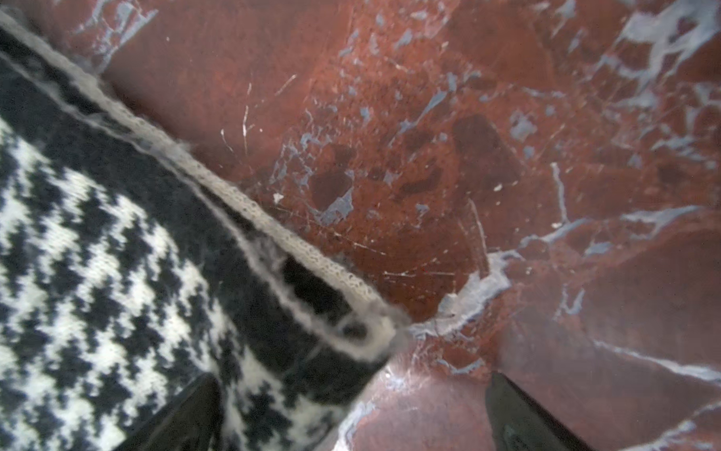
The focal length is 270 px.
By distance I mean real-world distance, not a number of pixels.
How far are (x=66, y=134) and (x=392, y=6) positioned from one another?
142 mm

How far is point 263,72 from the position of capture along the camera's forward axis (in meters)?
0.10

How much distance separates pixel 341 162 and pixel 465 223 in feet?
0.17

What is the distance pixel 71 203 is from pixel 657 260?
0.758 ft

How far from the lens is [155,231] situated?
0.11 m

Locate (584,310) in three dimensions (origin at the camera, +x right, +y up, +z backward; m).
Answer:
(0.082, -0.029, -0.100)

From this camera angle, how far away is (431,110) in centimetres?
9.8

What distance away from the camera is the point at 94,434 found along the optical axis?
0.414 ft

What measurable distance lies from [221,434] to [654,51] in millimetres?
196

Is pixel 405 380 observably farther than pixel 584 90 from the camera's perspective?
Yes

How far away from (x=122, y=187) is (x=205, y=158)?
37 millimetres

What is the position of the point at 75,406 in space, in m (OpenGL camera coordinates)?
(-0.143, -0.085, -0.126)

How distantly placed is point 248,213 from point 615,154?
13.2 centimetres

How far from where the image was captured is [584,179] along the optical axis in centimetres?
9.5

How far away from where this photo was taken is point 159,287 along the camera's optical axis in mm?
113

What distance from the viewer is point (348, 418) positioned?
4.68 inches

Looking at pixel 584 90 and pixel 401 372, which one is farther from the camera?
pixel 401 372

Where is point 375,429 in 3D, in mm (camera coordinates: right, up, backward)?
(7, -85, -118)

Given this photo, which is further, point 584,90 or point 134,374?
point 134,374

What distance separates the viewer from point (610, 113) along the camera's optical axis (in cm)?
9.2

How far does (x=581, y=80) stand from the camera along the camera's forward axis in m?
0.09
